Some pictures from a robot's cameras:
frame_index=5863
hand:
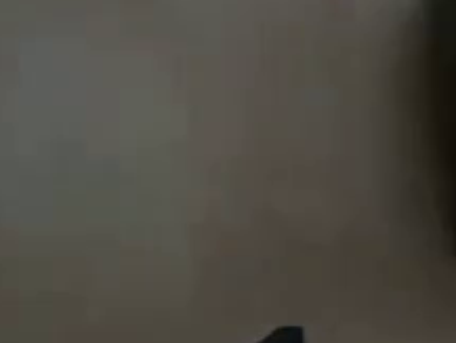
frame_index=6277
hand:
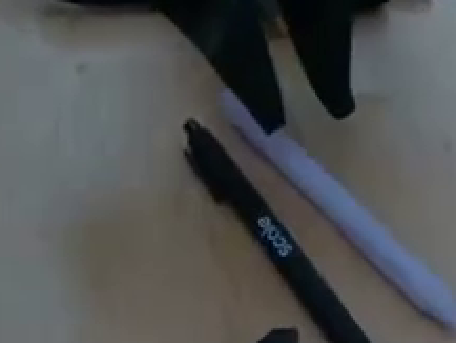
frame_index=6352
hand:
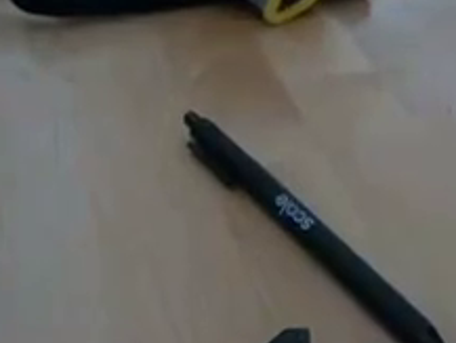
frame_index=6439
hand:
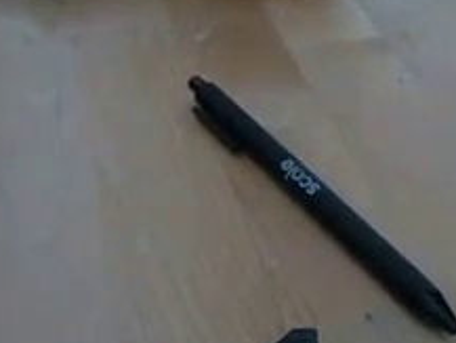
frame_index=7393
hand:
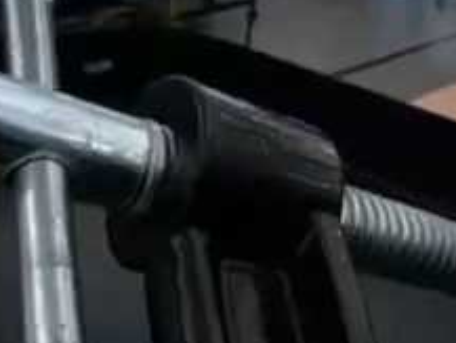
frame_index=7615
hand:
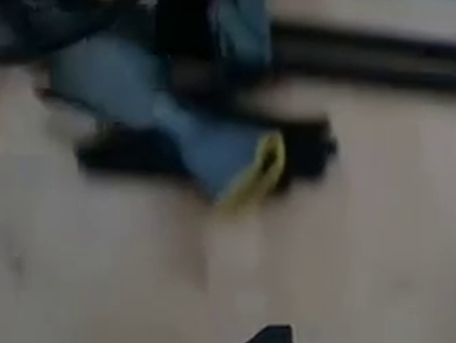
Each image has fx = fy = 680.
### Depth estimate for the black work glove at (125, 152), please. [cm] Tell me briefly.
It's roughly 58.9 cm from the lens.

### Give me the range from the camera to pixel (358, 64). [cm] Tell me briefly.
That's 71.3 cm.

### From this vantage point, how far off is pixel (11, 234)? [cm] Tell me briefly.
About 54.5 cm.

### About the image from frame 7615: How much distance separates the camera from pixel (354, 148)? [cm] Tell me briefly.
65.1 cm or so.

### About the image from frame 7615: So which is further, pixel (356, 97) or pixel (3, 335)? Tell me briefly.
Pixel (356, 97) is further away.

